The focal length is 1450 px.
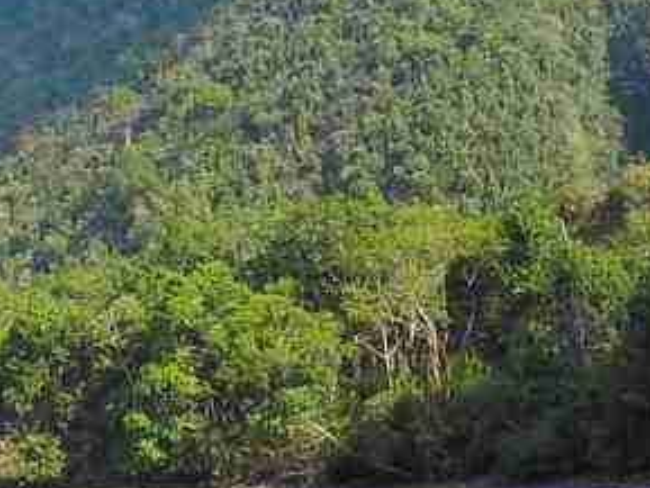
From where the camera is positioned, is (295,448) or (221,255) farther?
(221,255)

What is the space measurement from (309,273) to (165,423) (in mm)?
11327

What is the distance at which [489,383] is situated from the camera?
53365mm

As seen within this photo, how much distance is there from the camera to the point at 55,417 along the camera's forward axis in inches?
2843

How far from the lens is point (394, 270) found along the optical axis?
216 ft

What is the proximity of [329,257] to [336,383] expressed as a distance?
9.55m

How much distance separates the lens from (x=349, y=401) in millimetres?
60026

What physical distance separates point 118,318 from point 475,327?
17.4 meters

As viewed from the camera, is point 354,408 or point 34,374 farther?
point 34,374

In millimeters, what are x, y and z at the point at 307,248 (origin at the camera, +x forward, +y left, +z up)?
(70746, 909, -224)

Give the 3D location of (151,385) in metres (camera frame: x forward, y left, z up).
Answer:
(63.10, 7.55, -6.21)

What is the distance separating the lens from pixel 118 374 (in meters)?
69.2

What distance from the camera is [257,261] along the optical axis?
239 feet

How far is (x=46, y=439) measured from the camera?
71189 millimetres

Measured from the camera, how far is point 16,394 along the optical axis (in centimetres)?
7219

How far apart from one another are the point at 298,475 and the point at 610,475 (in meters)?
15.5

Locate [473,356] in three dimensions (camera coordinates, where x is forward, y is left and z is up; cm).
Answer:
(5936, -583, -451)

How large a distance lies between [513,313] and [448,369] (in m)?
3.88

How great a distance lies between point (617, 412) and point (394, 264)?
20.1m

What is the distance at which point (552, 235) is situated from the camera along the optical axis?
59.4 metres

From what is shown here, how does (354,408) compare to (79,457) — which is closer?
(354,408)
